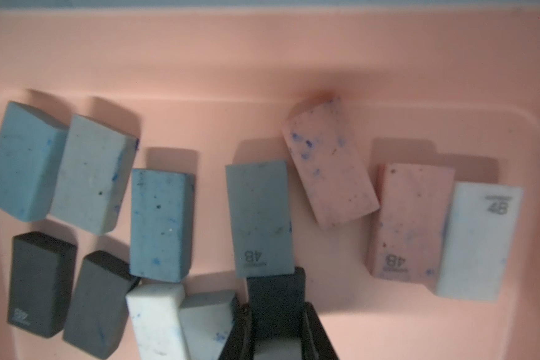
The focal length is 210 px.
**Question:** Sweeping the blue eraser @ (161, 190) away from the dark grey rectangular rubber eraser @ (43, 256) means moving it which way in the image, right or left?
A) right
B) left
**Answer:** A

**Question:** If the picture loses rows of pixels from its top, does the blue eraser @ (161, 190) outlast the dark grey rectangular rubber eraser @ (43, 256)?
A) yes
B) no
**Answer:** B

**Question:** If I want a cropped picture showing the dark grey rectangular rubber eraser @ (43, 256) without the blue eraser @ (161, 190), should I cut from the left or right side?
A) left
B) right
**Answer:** B

